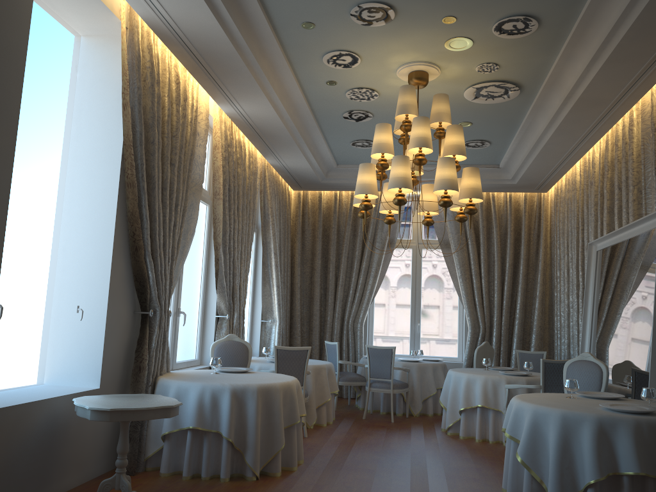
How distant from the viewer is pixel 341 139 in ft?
29.7

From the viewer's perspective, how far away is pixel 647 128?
6.56 meters

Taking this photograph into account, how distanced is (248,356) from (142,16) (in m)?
3.98

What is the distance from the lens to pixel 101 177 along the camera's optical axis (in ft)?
17.2

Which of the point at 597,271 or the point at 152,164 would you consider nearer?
the point at 152,164

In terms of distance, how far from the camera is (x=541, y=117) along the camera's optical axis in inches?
298

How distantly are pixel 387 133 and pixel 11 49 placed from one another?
360 centimetres

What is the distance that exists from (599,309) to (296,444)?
4.13 metres

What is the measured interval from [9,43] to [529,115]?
6130mm

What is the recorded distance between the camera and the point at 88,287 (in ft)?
16.8

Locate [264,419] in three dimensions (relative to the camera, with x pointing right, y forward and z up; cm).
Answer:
(-59, 528, -162)

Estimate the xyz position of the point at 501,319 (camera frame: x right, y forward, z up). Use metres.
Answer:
(3.25, 10.62, -1.38)

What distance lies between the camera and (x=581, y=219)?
349 inches

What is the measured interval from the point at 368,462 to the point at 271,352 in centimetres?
449

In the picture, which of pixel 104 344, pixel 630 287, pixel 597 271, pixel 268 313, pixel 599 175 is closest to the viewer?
pixel 104 344

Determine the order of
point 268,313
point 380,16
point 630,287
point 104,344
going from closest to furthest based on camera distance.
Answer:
point 104,344, point 380,16, point 630,287, point 268,313

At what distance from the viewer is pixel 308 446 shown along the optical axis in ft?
21.4

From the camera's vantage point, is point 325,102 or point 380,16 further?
point 325,102

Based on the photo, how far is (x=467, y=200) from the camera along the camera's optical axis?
20.3 ft

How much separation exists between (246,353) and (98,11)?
13.3ft

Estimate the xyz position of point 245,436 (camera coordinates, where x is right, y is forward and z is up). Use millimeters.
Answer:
(-745, 5141, -1725)

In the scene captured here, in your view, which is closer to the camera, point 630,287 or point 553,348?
point 630,287

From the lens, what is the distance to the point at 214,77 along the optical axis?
6296 millimetres
